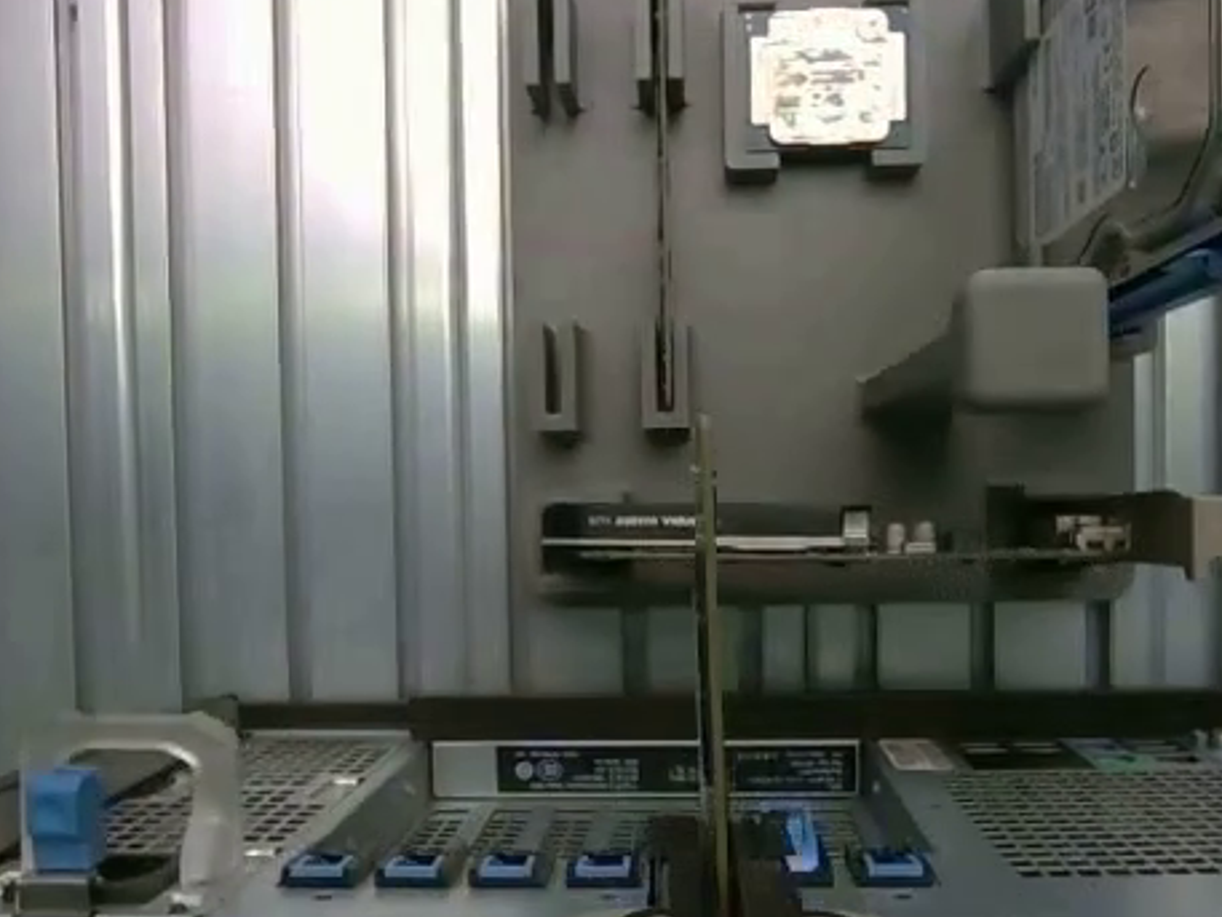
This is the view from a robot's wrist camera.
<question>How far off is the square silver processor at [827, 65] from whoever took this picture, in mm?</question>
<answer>around 335 mm</answer>
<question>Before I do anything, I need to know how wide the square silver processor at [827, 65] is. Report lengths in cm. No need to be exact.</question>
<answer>around 5 cm</answer>
